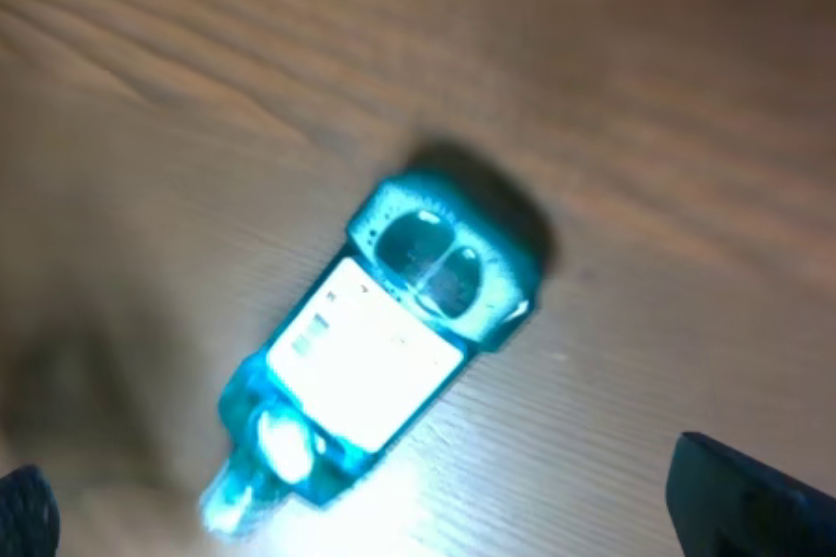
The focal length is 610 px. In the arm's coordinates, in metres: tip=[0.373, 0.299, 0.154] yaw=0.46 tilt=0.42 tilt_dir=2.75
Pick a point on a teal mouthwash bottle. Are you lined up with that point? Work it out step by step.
Teal mouthwash bottle: at (416, 302)
Going straight down, the gripper lands at: (445, 344)
Gap right in the picture ≈ -0.011 m
Gap up in the picture ≈ 0.014 m
Picture right, in the arm's axes = (cos(yaw), sin(yaw)) = (cos(0.46), sin(0.46)) = (0.896, 0.444)
Picture up, in the arm's axes = (-sin(yaw), cos(yaw)) = (-0.444, 0.896)
Move = gap right × picture right + gap up × picture up = -0.011 × (0.896, 0.444) + 0.014 × (-0.444, 0.896) = (-0.016, 0.008) m
Target = tip + move = (0.373, 0.299) + (-0.016, 0.008) = (0.357, 0.307) m
Length of the move = √((-0.016)² + 0.008²) = 0.018 m
Lined up (within 0.02 m)? 0.018 < 0.02, so yes
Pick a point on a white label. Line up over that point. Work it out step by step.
White label: at (362, 362)
Going straight down, the gripper lands at: (445, 344)
Gap right in the picture ≈ -0.031 m
Gap up in the picture ≈ -0.009 m
Picture right, in the arm's axes = (cos(yaw), sin(yaw)) = (cos(0.46), sin(0.46)) = (0.896, 0.444)
Picture up, in the arm's axes = (-sin(yaw), cos(yaw)) = (-0.444, 0.896)
Move = gap right × picture right + gap up × picture up = -0.031 × (0.896, 0.444) + (-0.009) × (-0.444, 0.896) = (-0.024, -0.022) m
Target = tip + move = (0.373, 0.299) + (-0.024, -0.022) = (0.349, 0.277) m
Length of the move = √((-0.024)² + (-0.022)²) = 0.033 m
Already lined up (within 0.02 m)? 0.033 ≥ 0.02, so no
